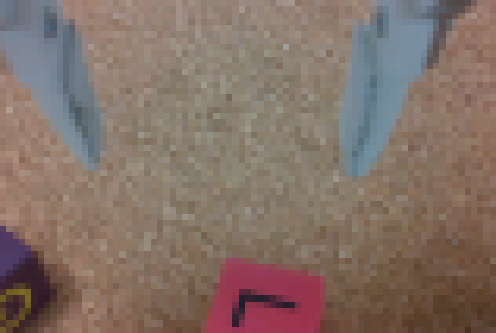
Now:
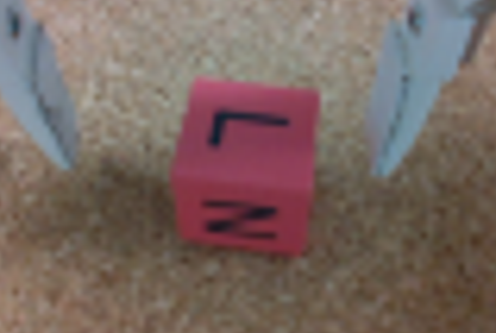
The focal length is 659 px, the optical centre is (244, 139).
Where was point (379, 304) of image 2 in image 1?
out of view
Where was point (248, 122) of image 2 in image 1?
[264, 304]
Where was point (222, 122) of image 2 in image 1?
[244, 303]
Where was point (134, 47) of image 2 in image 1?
[187, 192]
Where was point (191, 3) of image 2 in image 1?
[238, 150]
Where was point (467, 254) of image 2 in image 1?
out of view
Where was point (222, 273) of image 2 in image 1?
out of view
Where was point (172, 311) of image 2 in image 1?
out of view
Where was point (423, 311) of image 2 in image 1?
out of view
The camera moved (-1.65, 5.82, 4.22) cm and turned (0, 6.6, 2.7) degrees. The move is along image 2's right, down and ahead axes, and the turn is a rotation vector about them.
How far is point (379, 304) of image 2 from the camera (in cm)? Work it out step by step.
Same point in image 1: out of view, so can't triangulate
Depth: about 17.6 cm
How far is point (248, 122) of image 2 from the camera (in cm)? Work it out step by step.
Same point in image 1: (264, 304)
Lens distortion: small
Without the rotation = (264, 304) rotated by (0, -6.6, -2.7) degrees = (196, 305)
Shift in y = 305 - 122 = 183 px
Pixels from centre = 305 - 139 = 166 px
Depth = (focal length * move down - pixels from centre * move ahead) / shift = (659 * 5.82 - 166 * 4.22) / 183 = (3835.38 - 700.52) / 183 = 3134.86 / 183 = 17.1 cm
